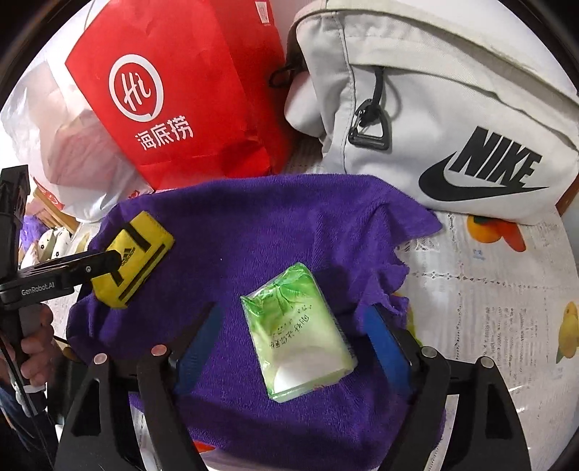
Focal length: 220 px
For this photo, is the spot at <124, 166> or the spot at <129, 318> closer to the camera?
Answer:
That's the spot at <129, 318>.
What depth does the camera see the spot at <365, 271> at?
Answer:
138 millimeters.
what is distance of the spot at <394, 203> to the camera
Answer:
The depth is 148 millimeters.
